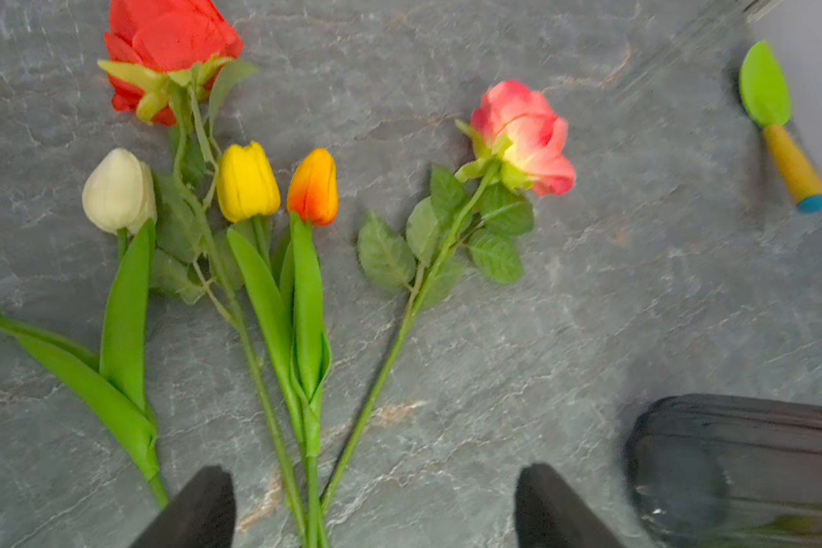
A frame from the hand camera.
Operator: If the red rose seen at x=168, y=27 were stacked directly on top of the pinkish-red bloom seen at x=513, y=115, which way would the red rose seen at x=168, y=27 have to shift sideways in the image: left or right?
Robot: Right.
Operator: Poking the red rose seen at x=168, y=27 so it moves away from the image's vertical centre line: left or right side?
Robot: Right.
Operator: If this photo were mirrored horizontally, would the orange tulip seen at x=312, y=191 appear to the right or left of the pinkish-red bloom?
Robot: Right.
Operator: If the robot's leftward approach in the camera view was meant to end in line with the yellow tulip seen at x=247, y=180, which error did it make, stopped short or overshot?
Robot: Stopped short.
